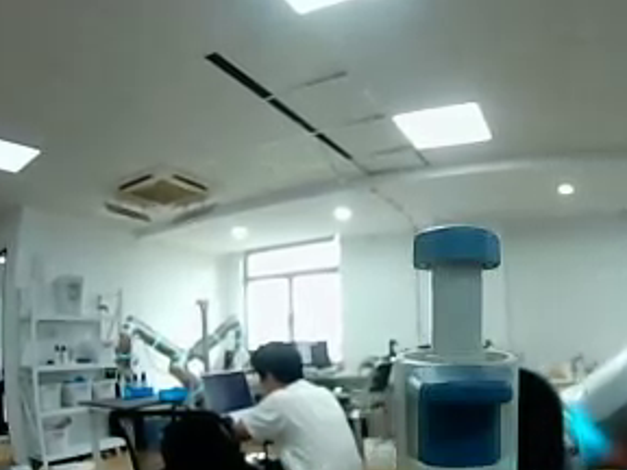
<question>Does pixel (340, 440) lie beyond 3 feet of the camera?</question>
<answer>Yes.</answer>
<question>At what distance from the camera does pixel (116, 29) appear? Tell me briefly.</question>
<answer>The depth is 6.7 feet.</answer>
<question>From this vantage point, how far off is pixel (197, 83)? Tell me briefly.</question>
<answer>8.7 feet or so.</answer>
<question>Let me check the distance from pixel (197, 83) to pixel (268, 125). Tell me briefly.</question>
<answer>Roughly 2.4 feet.</answer>
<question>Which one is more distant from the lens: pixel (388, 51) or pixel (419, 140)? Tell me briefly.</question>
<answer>Pixel (419, 140) is deeper.</answer>
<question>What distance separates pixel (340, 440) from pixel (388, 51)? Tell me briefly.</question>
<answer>Estimated: 6.5 feet.</answer>
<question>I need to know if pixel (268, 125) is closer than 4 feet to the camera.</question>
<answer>No.</answer>
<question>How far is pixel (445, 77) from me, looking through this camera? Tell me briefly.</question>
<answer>I'd estimate 8.5 feet.</answer>
